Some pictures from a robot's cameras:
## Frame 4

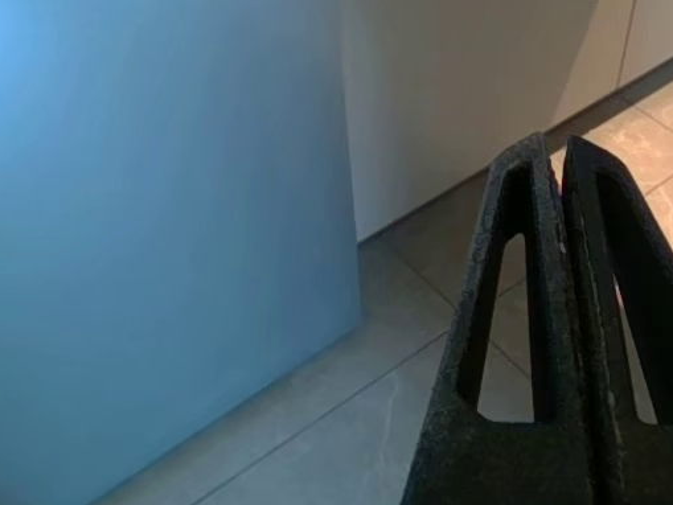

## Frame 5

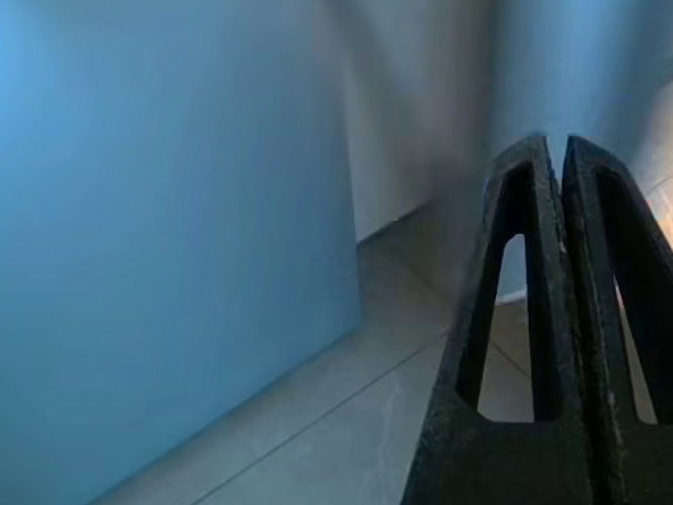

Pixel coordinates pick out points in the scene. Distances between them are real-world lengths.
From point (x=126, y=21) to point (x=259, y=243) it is 357 millimeters.
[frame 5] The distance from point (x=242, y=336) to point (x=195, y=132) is 344 millimeters.
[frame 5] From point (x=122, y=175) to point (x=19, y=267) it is 126 millimeters.
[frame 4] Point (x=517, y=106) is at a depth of 1347 millimeters.
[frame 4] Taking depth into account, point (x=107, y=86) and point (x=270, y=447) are 603 millimeters apart.
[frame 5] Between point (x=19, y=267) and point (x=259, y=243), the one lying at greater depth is point (x=259, y=243).
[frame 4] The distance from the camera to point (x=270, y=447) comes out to 1218 millimeters.
